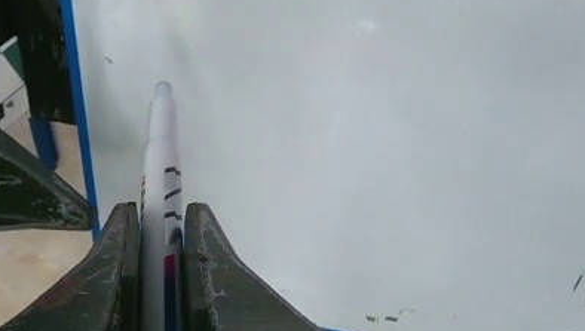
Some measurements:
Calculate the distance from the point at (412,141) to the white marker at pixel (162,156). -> 155 millimetres
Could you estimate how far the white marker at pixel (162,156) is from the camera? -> 158 millimetres
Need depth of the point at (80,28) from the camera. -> 287 millimetres
